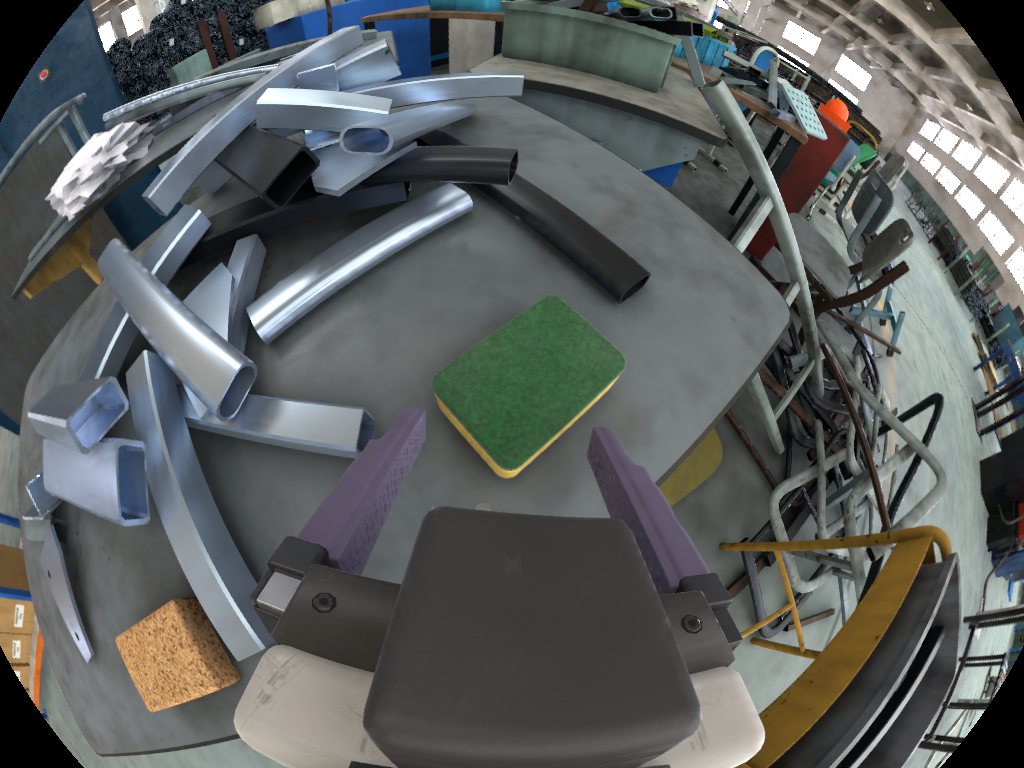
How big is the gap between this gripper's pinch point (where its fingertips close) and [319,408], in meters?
0.106

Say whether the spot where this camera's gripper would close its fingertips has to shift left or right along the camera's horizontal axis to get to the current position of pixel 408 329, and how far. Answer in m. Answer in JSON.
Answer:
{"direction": "left", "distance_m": 0.068}

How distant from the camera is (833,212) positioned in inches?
78.71

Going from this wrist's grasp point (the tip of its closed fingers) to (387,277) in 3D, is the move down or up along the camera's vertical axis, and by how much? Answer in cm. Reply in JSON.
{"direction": "up", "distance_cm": 10.5}

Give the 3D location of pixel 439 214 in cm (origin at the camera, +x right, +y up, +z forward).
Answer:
(-5.8, 13.7, 25.3)

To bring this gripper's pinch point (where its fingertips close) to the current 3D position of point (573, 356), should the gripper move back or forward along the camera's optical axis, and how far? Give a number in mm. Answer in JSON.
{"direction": "forward", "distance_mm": 21}

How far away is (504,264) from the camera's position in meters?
0.255

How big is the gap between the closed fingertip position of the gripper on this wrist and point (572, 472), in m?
0.053

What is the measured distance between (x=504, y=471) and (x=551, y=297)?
10.6 cm

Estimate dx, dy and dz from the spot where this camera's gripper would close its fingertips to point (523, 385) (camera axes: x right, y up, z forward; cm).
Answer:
(0.8, 2.3, 1.2)

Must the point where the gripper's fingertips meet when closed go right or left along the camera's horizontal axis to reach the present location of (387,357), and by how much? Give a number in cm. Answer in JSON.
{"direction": "left", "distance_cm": 7.9}

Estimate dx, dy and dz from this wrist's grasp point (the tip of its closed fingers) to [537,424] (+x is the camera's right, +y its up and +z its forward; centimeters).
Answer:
(1.4, 0.4, 0.4)

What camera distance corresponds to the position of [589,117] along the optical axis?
462 mm

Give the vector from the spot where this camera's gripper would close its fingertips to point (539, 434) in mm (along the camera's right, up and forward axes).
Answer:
(15, -1, 2)

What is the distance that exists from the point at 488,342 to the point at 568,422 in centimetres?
6.1

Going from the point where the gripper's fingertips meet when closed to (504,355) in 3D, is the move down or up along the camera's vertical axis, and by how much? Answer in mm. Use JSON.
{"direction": "up", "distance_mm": 39}

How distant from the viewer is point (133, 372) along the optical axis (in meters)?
0.132

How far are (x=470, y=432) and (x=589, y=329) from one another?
9.0cm

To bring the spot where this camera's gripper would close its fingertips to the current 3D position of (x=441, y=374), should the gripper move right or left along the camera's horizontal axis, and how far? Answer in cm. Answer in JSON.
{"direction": "left", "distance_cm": 3.5}

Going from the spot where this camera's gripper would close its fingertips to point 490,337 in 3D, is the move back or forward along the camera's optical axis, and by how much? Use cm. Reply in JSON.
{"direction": "forward", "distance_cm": 2.2}
